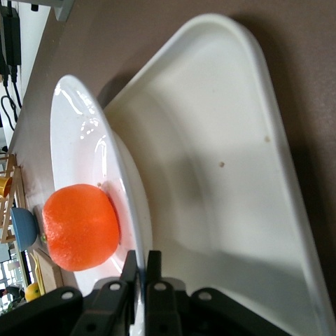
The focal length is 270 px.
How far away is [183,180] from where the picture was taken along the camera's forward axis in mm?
176

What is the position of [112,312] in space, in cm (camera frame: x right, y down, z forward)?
(-2.0, 5.1, 9.5)

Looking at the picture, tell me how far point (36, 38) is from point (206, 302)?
494mm

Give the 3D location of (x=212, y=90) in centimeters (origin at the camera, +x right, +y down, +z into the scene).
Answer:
(2.3, -4.1, 14.3)

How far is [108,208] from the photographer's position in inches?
8.27

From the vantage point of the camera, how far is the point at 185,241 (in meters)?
0.185

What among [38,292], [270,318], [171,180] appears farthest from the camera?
[38,292]

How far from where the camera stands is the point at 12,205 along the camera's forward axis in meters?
0.923

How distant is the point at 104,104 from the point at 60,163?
0.074 meters

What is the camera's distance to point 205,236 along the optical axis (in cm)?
16.7

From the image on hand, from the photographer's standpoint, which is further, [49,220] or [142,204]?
[49,220]

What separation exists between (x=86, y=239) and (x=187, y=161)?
3.73 inches

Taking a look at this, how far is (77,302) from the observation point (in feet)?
0.351

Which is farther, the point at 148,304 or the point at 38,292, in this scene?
the point at 38,292

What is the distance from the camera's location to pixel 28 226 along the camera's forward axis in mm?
784

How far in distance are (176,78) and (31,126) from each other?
554mm

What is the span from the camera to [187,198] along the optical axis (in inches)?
6.91
